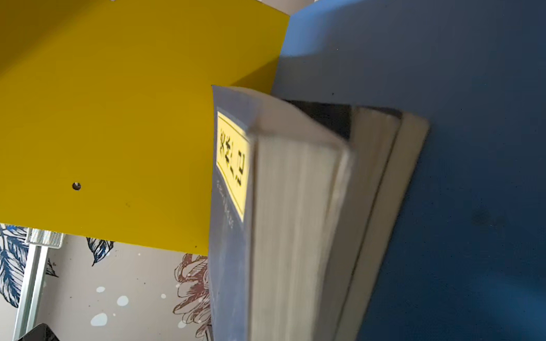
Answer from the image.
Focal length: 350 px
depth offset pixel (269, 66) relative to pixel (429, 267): 180 millimeters
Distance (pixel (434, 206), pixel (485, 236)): 20 millimeters
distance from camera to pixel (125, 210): 274 millimeters
